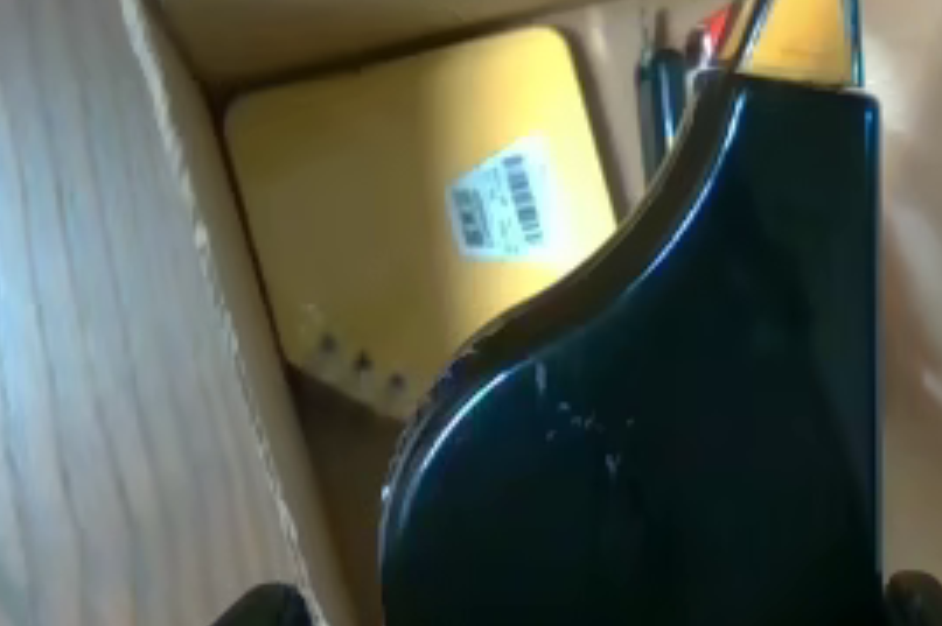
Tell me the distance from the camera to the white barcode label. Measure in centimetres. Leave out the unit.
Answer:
25.7
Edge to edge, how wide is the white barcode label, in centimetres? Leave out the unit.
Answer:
2.5
